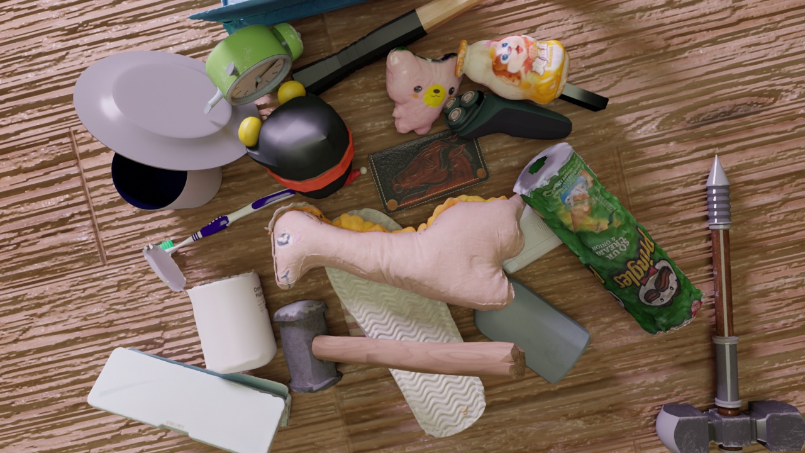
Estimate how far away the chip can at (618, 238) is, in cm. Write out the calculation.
Opposite edges: (532, 159), (687, 323)
Physical size parallel to the image plane: about 23.2 cm
Size in pixels = sqrt((687 - 532)^2 + (323 - 159)^2) = 226 px
Focal length: about 580 px
Distance from the camera = focal length * physical size / size in pixels = 580 * 23.2 / 226 = 59.5 cm
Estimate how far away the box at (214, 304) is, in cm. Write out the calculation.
Opposite edges: (153, 244), (226, 373)
Physical size parallel to the image plane: about 16.2 cm
Size in pixels = sqrt((226 - 153)^2 + (373 - 244)^2) = 148 px
Distance from the camera = focal length * physical size / size in pixels = 580 * 16.2 / 148 = 63.5 cm
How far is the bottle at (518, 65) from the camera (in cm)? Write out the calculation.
Opposite edges: (456, 58), (567, 74)
Physical size parallel to the image plane: about 11.2 cm
Size in pixels = sqrt((567 - 456)^2 + (74 - 58)^2) = 112 px
Distance from the camera = focal length * physical size / size in pixels = 580 * 11.2 / 112 = 58.0 cm
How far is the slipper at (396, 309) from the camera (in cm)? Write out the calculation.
Opposite edges: (351, 213), (475, 422)
Physical size parallel to the image plane: about 26.8 cm
Size in pixels = sqrt((475 - 351)^2 + (422 - 213)^2) = 243 px
Distance from the camera = focal length * physical size / size in pixels = 580 * 26.8 / 243 = 64.0 cm
